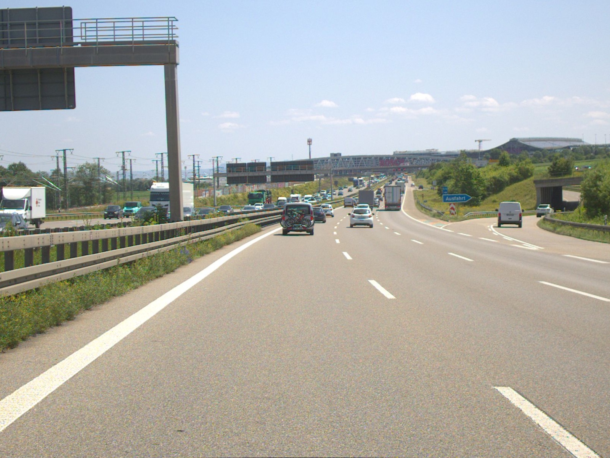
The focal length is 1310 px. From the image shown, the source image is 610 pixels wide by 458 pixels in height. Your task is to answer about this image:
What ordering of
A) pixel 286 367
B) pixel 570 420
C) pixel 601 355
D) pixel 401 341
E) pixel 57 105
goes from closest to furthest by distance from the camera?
pixel 570 420 → pixel 286 367 → pixel 601 355 → pixel 401 341 → pixel 57 105

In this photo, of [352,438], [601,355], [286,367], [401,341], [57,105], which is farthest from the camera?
[57,105]

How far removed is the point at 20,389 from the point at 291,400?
7.74ft

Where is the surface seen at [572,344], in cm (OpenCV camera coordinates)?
(315, 135, 1537)

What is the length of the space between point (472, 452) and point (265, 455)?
135 centimetres

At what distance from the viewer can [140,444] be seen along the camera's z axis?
8606mm

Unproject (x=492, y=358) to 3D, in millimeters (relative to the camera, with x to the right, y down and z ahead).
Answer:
(1986, 1360, 13832)

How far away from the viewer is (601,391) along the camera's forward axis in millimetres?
11374

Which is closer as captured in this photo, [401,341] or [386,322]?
[401,341]

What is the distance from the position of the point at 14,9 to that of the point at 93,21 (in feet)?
12.9

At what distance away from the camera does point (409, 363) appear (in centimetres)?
1337

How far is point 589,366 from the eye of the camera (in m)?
13.2

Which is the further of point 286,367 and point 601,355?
point 601,355

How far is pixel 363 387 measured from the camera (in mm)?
11395

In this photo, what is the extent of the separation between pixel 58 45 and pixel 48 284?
1471 inches

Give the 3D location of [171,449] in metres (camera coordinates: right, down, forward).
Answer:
(-0.86, 1.42, 8.45)

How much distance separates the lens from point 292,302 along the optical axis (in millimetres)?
22142

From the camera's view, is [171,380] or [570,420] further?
[171,380]

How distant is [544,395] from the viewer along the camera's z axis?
11.0 metres

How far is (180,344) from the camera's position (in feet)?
49.4

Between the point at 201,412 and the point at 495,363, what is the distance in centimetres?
439

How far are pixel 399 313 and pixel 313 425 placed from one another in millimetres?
10769

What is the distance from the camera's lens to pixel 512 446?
8649 mm
